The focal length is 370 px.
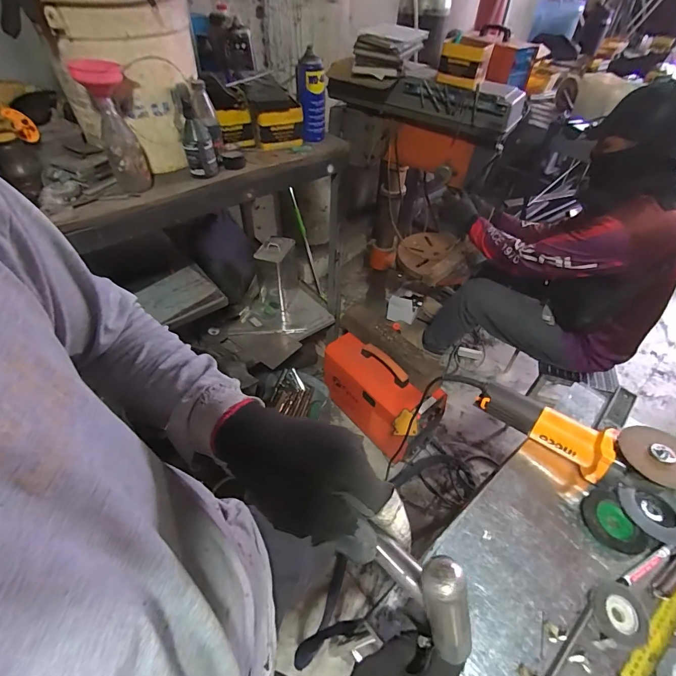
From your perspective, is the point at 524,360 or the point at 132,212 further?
the point at 524,360

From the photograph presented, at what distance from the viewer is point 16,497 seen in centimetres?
17.8

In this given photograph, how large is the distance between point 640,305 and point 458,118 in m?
0.763

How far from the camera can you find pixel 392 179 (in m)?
1.435

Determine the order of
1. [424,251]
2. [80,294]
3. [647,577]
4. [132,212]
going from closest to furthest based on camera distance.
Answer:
[80,294]
[647,577]
[132,212]
[424,251]

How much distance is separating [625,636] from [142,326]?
2.162ft

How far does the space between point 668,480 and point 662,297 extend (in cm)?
79.4

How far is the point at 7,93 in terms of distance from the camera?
0.821 meters

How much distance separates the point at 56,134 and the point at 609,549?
1267 mm

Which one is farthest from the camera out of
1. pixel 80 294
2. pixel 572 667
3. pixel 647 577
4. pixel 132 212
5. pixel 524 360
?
pixel 524 360

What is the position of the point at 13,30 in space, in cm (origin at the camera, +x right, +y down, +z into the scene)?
(-57.3, -54.4, 65.8)

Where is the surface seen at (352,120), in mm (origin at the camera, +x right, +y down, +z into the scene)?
(52, -786, 1347)

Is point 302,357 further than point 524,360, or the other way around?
point 524,360

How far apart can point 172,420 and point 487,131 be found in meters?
1.190

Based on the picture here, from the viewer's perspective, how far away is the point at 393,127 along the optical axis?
1.306 m

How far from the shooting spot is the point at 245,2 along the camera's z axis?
157.8 cm

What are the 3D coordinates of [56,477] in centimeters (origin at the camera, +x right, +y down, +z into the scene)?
(-14.6, 7.2, 19.4)

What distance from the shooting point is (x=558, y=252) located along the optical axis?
3.490 ft

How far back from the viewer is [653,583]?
48.2 centimetres

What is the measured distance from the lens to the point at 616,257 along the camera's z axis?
964mm

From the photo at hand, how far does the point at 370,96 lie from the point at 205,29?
540mm

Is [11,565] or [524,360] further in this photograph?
[524,360]

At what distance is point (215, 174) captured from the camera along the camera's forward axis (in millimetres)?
878
